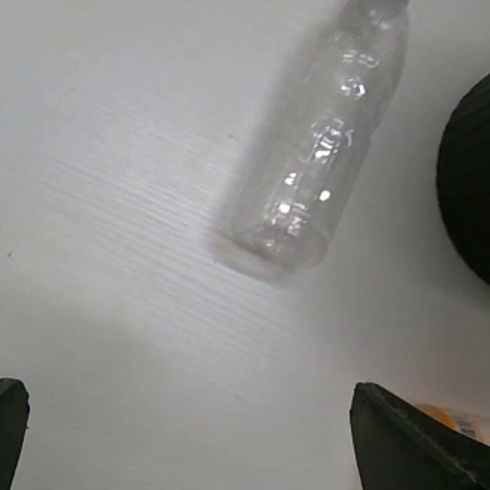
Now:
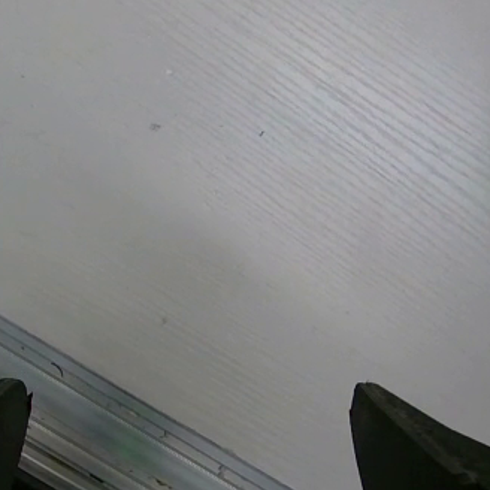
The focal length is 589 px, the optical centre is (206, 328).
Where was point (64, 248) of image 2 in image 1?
out of view
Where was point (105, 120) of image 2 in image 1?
out of view
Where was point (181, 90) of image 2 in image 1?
out of view
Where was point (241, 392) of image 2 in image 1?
[32, 477]
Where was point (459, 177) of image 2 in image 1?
[183, 266]
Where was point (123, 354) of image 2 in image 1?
out of view
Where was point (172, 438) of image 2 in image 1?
out of view
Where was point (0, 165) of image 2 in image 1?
out of view
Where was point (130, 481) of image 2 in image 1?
out of view
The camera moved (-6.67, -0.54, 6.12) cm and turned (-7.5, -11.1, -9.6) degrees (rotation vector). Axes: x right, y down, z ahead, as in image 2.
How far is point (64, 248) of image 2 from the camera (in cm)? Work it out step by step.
Match in image 1: out of view, so can't triangulate
Estimated depth ≈ 32.4 cm
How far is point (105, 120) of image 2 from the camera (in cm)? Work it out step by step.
Match in image 1: out of view, so can't triangulate
Estimated depth ≈ 31.2 cm
